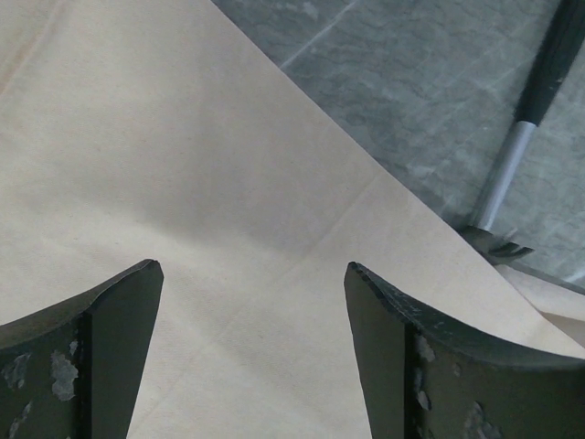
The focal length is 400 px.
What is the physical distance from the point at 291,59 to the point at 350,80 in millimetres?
33

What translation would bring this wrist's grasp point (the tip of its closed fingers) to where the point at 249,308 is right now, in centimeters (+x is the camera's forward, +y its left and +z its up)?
(7.8, 0.9, -3.3)

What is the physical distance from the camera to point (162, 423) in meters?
0.23

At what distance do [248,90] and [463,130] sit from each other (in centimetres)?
12.5

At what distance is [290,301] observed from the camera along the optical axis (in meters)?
0.23

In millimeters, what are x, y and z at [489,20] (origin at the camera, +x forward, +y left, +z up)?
(218, -106, 107)

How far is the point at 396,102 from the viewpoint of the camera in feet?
0.71

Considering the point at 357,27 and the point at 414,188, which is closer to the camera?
the point at 357,27

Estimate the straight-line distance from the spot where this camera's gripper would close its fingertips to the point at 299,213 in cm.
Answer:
7.7

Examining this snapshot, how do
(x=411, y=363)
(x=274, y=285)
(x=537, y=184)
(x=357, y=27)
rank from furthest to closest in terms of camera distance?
1. (x=537, y=184)
2. (x=274, y=285)
3. (x=357, y=27)
4. (x=411, y=363)

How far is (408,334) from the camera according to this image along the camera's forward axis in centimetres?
8.5

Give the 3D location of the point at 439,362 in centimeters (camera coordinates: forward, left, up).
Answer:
(7.0, -2.5, -2.5)

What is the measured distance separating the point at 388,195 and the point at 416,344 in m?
0.16

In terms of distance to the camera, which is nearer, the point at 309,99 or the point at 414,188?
the point at 309,99

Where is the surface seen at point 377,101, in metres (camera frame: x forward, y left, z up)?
(0.216, -0.046, 0.063)

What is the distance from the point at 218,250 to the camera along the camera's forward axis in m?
0.21

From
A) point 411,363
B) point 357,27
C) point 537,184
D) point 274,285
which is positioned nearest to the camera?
point 411,363

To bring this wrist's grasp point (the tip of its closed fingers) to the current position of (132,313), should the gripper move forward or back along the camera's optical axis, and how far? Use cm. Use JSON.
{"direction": "back", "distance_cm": 3.4}

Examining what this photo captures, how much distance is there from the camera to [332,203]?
22.3cm

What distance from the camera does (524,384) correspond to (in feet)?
0.16

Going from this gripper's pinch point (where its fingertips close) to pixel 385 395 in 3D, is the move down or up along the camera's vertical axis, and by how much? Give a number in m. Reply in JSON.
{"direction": "down", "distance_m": 0.026}

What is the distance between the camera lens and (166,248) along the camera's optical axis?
0.21m

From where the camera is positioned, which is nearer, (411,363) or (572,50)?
(411,363)

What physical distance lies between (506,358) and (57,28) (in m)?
0.21

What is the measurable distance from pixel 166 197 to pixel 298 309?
9.9 cm

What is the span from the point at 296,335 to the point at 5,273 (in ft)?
0.53

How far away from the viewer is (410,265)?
0.24 m
